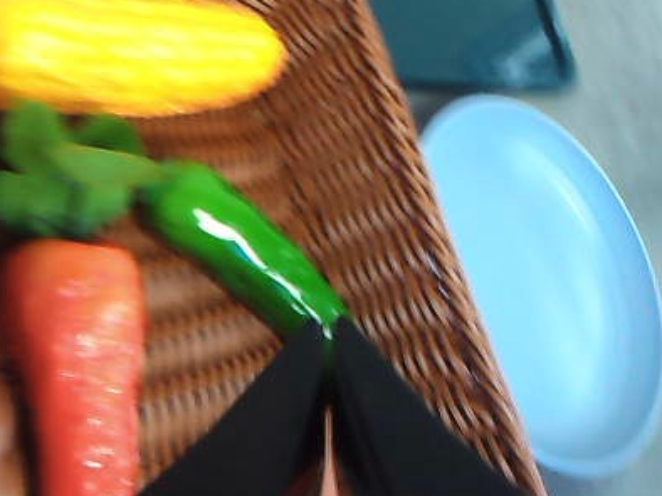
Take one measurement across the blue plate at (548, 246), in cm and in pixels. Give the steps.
True span ≈ 20.8 cm
Opposite edges: (493, 97), (630, 459)
Span in the image = √((630 - 493)² + (459 - 97)²) = 387 px
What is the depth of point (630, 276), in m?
0.477
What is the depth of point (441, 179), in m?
0.421
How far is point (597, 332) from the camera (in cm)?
45.4
